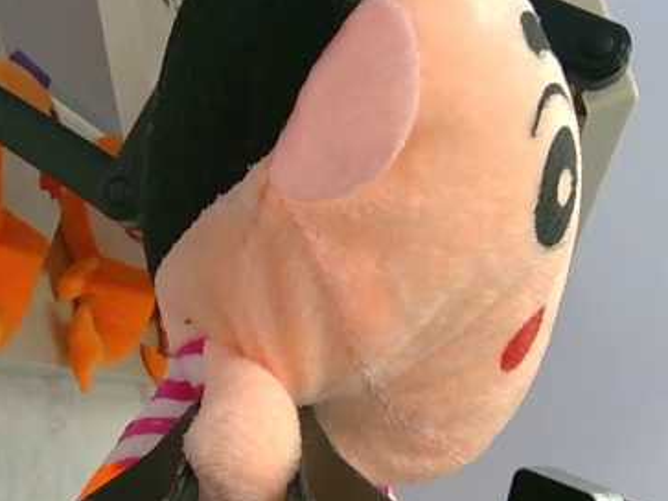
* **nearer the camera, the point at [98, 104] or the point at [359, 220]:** The point at [359, 220].
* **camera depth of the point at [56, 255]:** 0.59 m.
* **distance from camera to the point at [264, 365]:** 0.13 m.
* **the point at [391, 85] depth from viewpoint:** 0.12 m.
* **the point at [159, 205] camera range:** 0.13 m.
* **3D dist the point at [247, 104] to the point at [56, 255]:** 0.51 m.
